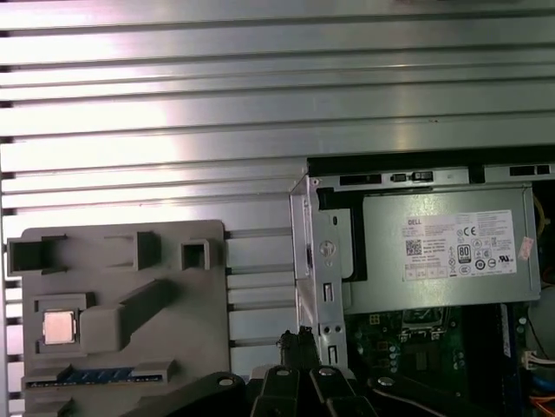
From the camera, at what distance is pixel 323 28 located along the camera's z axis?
39.4 cm

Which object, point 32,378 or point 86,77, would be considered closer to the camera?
point 32,378

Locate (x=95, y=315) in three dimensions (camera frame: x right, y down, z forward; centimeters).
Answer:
(-12.3, 7.0, 23.0)

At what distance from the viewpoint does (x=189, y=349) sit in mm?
369

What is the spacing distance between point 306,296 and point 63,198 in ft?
0.95

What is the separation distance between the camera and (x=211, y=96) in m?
0.39

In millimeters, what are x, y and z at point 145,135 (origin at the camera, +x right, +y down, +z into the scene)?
(-149, -86, 383)

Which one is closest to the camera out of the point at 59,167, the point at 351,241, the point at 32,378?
the point at 351,241

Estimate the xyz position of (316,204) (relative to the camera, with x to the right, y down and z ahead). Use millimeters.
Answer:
(24, -5, 213)

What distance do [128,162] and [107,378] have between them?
228 millimetres

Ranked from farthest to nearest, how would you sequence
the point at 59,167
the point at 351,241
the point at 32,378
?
the point at 59,167 > the point at 32,378 > the point at 351,241

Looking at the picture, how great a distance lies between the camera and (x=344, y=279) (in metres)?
0.21

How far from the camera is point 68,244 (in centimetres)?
37.0

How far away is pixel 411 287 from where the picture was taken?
8.88 inches

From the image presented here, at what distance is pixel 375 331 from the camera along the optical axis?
1.197 feet

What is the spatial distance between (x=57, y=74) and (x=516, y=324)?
57.5 cm

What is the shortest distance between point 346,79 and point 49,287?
40.2cm

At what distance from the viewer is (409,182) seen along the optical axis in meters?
0.22

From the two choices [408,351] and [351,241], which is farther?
[408,351]

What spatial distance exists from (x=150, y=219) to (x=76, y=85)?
0.17 metres

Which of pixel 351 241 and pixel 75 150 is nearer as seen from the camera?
pixel 351 241

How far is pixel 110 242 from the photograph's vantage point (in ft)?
1.22

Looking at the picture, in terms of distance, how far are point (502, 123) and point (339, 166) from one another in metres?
0.30
